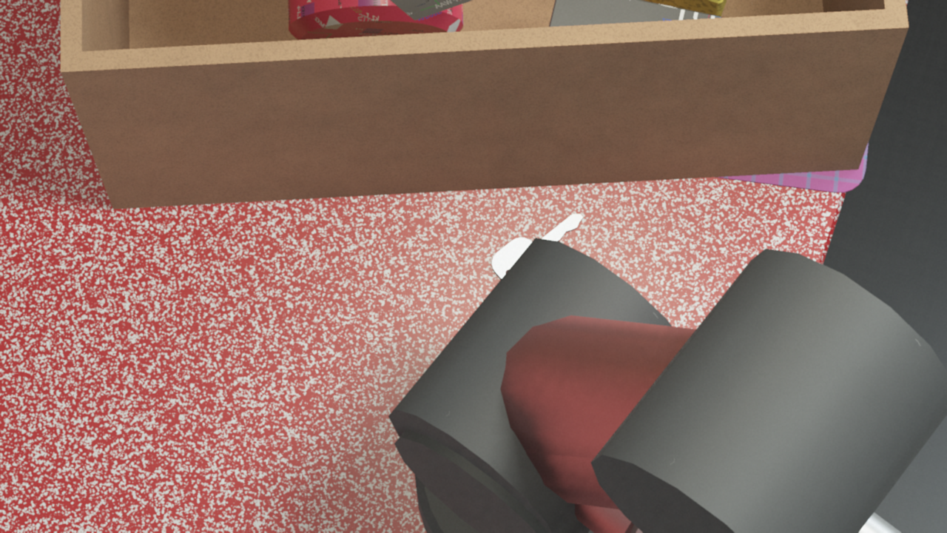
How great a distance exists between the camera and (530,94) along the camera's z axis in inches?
47.65

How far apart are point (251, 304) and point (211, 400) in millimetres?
53

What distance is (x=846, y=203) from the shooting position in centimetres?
218.9

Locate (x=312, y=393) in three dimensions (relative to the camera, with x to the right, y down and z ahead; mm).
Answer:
(-80, 63, 1286)

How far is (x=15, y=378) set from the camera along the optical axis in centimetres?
128.9

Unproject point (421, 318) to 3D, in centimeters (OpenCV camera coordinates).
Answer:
(-2.6, 2.6, 129.9)

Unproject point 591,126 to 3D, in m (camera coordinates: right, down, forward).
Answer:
(0.057, -0.068, 1.250)

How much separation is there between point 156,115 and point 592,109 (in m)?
0.206

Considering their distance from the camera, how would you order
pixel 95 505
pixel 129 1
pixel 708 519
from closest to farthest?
pixel 708 519
pixel 95 505
pixel 129 1

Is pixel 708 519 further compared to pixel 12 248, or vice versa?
pixel 12 248

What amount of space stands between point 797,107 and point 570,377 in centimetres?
25.9

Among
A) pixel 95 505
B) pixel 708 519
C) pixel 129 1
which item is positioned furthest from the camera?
pixel 129 1

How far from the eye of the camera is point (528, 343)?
1.099 metres

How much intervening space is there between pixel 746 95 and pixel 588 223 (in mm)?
128

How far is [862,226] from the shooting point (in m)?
2.181

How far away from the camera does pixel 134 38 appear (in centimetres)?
134.8

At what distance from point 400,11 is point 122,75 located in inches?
6.11

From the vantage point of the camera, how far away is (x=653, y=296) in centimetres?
130.2

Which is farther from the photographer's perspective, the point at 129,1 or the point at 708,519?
the point at 129,1

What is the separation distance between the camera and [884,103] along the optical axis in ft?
7.282

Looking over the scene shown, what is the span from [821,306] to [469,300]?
39.5 centimetres

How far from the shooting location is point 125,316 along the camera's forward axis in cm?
130.0
